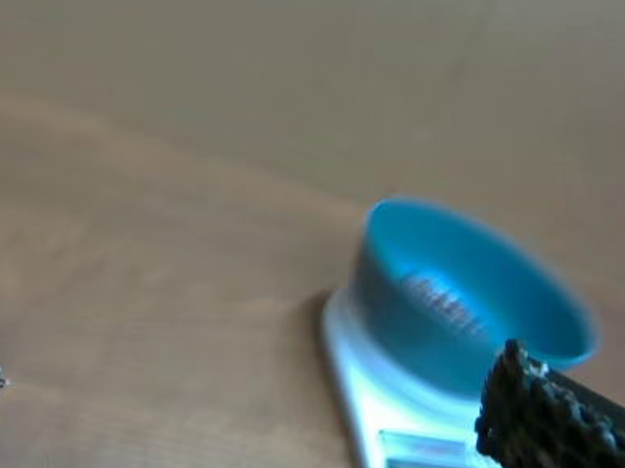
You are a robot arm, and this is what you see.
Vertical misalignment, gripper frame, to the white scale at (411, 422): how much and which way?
down: 203 millimeters
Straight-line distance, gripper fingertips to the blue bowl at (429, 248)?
382 millimeters
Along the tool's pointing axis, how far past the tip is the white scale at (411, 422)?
161 millimeters
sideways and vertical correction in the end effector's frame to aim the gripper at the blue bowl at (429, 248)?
right: 154 millimeters, then down: 165 millimeters
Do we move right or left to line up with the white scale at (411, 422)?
right
